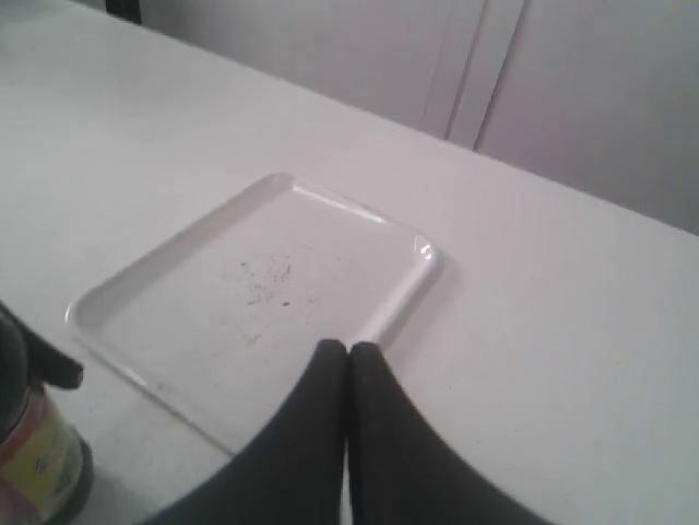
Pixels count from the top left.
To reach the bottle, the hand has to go left.
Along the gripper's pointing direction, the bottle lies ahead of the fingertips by 8.3cm.
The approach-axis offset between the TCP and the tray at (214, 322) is 25.6cm.
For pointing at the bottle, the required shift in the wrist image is down.
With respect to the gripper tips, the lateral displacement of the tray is 9.7cm left.
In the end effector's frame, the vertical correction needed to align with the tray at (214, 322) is 12.6cm down.
